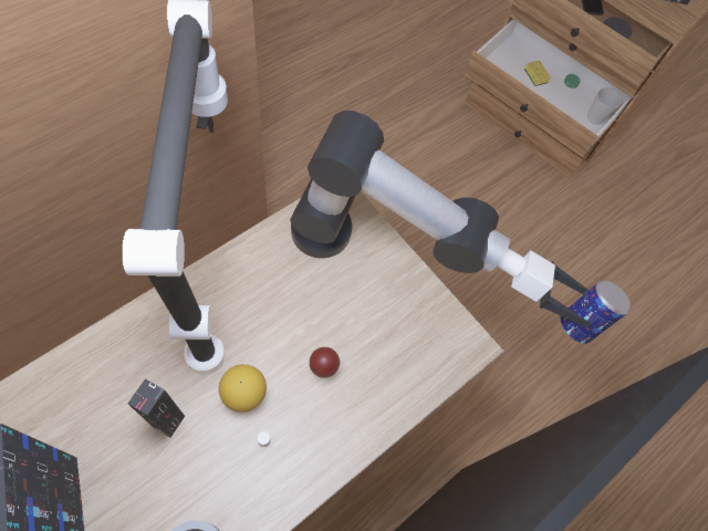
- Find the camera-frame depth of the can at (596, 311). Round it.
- 107 centimetres
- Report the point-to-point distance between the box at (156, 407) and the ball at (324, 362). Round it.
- 30 centimetres
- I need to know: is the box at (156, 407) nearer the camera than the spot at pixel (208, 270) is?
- yes
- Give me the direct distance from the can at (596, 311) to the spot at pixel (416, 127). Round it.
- 150 centimetres
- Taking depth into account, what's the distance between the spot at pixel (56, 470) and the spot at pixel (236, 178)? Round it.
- 99 centimetres
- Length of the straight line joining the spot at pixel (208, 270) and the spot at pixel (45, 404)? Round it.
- 37 centimetres
